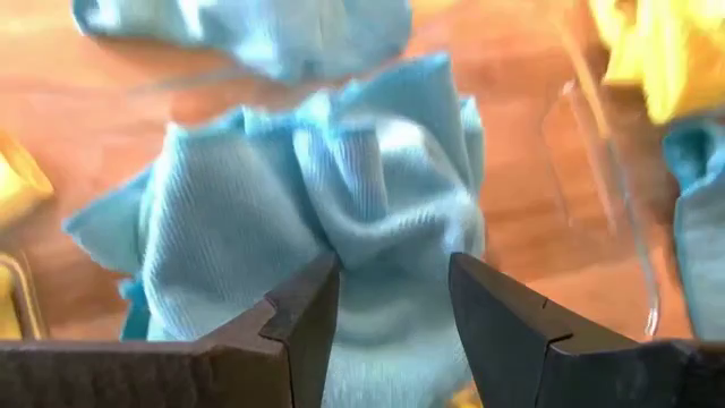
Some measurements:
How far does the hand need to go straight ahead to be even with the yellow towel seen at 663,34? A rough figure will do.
The approach depth from the fingertips to the yellow towel seen at 663,34 is about 167 mm.
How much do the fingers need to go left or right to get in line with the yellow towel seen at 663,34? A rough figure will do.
Measured left/right from the fingertips, the yellow towel seen at 663,34 sits 185 mm to the right.
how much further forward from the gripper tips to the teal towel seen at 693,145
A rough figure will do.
The approach-axis offset between the TCP and the teal towel seen at 693,145 is 177 mm.
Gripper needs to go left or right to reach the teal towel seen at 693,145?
With the gripper as reference, the teal towel seen at 693,145 sits to the right.
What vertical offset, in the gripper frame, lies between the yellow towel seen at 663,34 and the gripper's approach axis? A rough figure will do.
On the wrist cam picture, the yellow towel seen at 663,34 is away from where the fingers aim, vertically, by 81 mm up.
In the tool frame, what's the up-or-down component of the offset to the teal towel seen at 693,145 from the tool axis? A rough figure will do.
The TCP, moving up or down in the tool frame to center on the teal towel seen at 693,145, needs to go 6 mm up.
